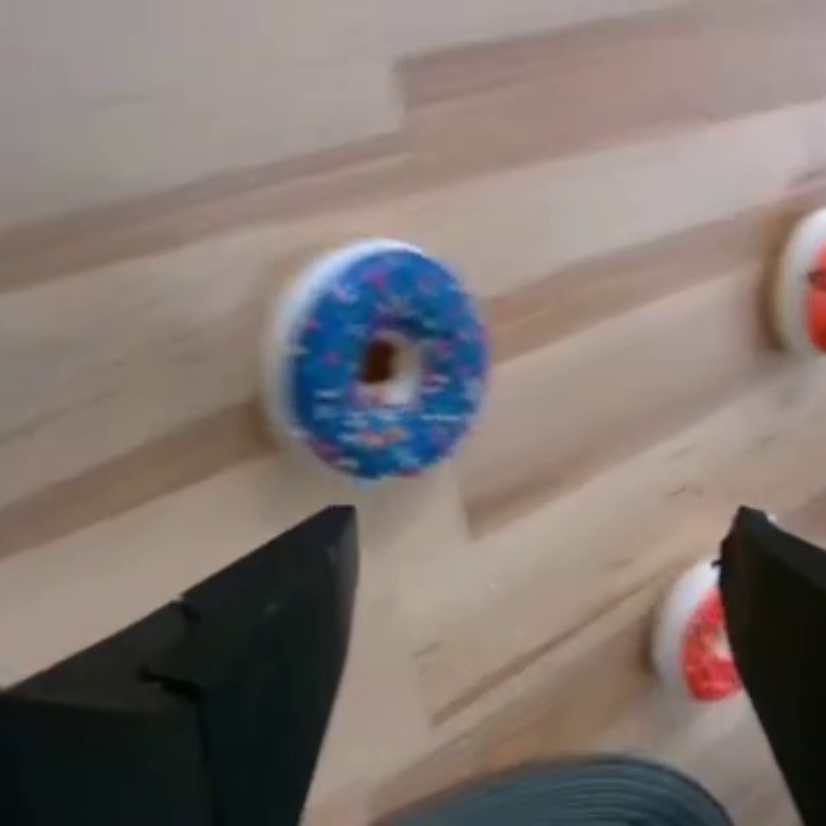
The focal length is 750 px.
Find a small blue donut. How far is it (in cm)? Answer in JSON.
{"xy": [377, 294], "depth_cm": 13.8}
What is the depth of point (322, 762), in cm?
17.7
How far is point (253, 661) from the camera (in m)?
0.066
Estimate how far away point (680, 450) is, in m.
0.232
